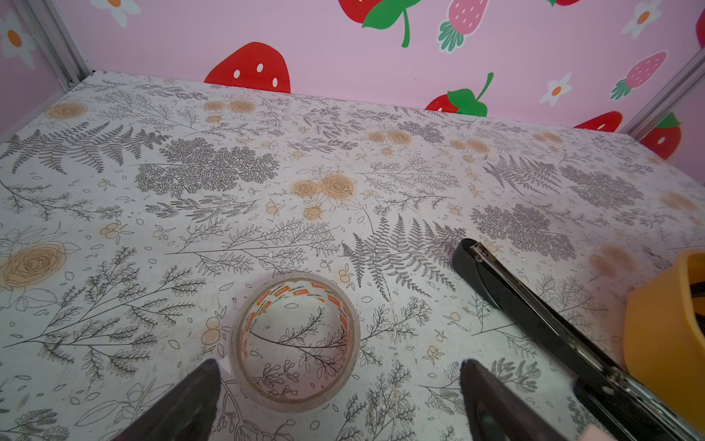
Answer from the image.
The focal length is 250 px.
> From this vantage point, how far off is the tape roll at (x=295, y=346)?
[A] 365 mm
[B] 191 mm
[B] 191 mm
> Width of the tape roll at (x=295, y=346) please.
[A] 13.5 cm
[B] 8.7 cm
[B] 8.7 cm
